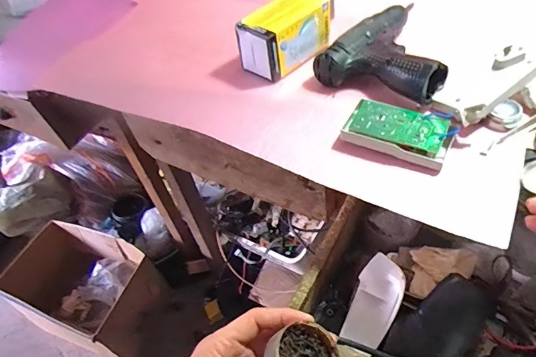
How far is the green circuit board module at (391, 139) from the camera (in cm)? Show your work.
Endpoints: (349, 116), (450, 147)
True span ~ 11.8 cm
Span in the image = sqrt((450 - 349)**2 + (147 - 116)**2) = 106 px
Focal length ~ 390 px
Distance = focal length * true span / span in the image = 390 * 11.8 / 106 = 43.4 cm
